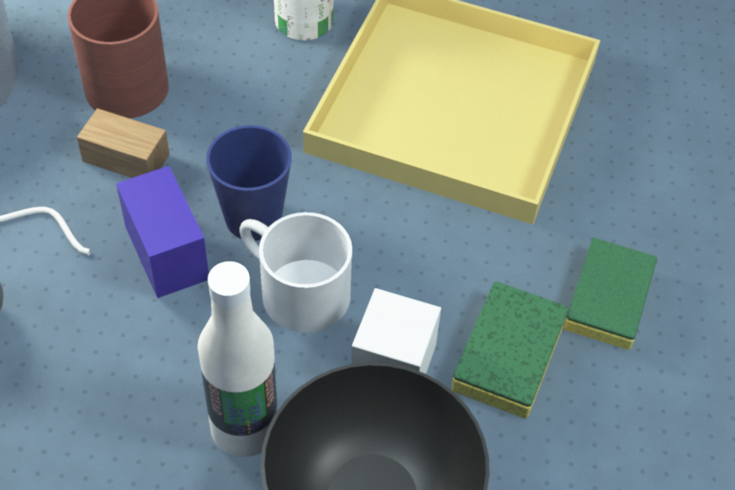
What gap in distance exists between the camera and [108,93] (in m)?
1.26

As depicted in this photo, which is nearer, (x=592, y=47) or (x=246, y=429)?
(x=246, y=429)

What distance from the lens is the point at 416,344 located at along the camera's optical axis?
3.473ft

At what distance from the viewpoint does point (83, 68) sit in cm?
125.3

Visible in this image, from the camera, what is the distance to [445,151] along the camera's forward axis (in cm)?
127.6

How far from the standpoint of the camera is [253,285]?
1.17 metres

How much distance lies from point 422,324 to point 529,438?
14.1 centimetres

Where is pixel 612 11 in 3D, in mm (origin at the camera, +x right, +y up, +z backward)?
(284, 271, -1414)

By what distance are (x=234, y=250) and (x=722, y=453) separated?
1.617 ft

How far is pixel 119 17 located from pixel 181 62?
0.286 feet

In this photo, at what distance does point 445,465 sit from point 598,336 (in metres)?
0.20

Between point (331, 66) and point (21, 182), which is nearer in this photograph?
point (21, 182)

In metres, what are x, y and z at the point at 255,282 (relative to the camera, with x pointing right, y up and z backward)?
(-0.108, -0.036, -1.174)

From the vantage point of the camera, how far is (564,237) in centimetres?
121.7

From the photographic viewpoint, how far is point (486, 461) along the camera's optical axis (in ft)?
3.26

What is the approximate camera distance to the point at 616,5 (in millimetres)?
1420

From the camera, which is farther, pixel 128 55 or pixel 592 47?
pixel 592 47
